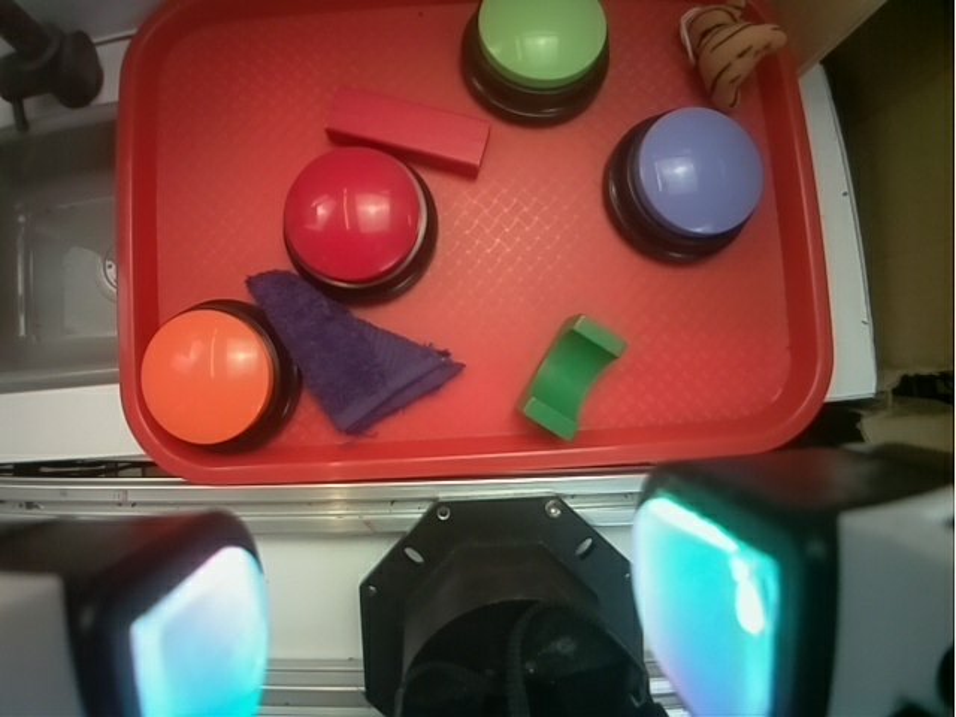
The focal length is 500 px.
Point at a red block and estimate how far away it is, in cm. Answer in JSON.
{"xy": [407, 127], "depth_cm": 27.2}
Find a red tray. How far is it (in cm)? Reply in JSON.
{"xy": [777, 299], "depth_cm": 29.0}
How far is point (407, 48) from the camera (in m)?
0.29
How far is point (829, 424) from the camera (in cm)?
29.1
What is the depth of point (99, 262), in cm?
28.3
